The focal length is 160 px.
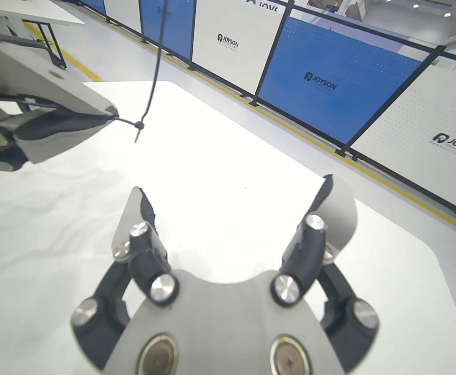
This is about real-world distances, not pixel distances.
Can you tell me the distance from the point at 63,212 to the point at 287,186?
0.393 metres

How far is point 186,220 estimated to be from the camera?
0.858ft

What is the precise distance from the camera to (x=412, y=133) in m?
1.513

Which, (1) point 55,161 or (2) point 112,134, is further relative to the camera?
(2) point 112,134

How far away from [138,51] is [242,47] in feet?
4.885

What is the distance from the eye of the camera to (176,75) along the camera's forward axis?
213.4 cm

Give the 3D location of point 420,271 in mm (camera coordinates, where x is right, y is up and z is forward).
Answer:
(362, -193, 315)

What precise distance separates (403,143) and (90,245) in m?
2.331

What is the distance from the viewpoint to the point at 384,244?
1.103 ft

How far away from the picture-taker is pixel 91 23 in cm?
245.1

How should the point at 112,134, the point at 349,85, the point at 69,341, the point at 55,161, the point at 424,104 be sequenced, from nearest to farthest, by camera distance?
the point at 69,341 < the point at 55,161 < the point at 112,134 < the point at 424,104 < the point at 349,85

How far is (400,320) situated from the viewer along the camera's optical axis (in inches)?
9.59

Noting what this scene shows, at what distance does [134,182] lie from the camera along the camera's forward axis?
0.907ft

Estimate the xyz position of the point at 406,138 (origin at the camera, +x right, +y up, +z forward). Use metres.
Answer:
(1.634, 0.368, 1.557)

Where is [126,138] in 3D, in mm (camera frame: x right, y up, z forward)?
(-239, 79, 332)

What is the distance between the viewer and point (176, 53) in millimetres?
2743

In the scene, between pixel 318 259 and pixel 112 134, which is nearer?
pixel 318 259

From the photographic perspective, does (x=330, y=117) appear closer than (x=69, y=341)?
No

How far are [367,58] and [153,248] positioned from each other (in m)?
2.229

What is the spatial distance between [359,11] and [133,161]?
431.2cm

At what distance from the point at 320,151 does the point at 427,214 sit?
108.0 centimetres

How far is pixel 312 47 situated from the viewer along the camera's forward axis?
5.676 feet

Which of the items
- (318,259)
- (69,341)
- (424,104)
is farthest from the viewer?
(424,104)
